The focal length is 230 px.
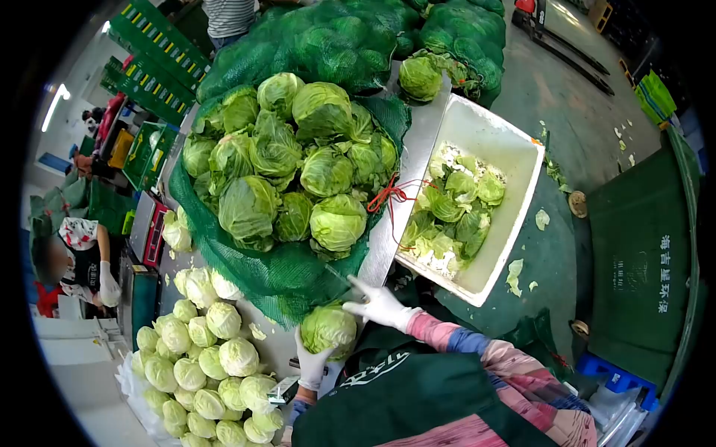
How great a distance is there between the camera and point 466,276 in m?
0.894

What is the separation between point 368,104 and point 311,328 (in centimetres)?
62.3

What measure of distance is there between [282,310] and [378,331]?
0.239 metres

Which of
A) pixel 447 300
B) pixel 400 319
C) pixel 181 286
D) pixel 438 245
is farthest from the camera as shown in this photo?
pixel 447 300

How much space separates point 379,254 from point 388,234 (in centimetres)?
5.6

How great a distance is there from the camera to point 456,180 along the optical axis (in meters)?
0.968

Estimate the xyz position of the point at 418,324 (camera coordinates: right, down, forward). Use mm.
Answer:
(96, 184, 399)

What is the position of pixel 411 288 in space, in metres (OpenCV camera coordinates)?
(0.255, 0.359, 1.289)

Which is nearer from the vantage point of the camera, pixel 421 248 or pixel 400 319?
pixel 400 319

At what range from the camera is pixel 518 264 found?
3.998ft

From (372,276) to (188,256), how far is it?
2.416 feet

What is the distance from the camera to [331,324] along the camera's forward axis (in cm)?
45.6

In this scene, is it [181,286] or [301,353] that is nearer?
[301,353]

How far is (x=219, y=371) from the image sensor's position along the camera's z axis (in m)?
0.508

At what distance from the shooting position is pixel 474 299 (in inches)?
24.53

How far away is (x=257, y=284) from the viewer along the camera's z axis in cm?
44.0

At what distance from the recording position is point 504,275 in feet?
4.028

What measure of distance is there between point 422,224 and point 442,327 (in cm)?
65.3

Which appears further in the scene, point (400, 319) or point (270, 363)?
point (270, 363)

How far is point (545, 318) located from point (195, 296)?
1.896 metres

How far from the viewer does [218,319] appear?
526 mm

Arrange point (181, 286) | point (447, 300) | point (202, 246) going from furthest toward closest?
point (447, 300) → point (181, 286) → point (202, 246)

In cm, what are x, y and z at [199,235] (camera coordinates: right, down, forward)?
(-42.4, 1.9, 46.4)
